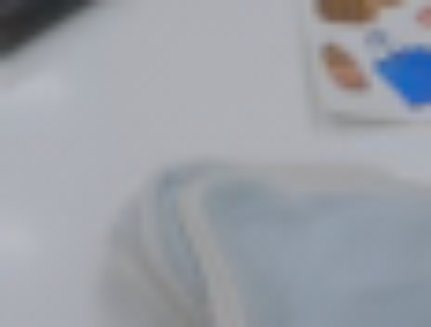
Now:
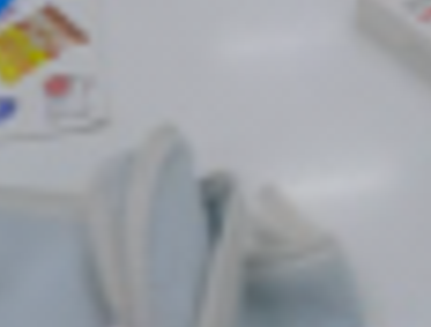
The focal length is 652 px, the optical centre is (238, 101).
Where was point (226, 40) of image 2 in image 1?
out of view
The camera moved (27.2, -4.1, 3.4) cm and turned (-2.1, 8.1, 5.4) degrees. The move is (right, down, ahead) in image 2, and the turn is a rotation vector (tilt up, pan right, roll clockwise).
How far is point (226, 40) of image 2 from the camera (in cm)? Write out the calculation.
In image 1: out of view, so can't triangulate
Depth by eye: about 34.8 cm
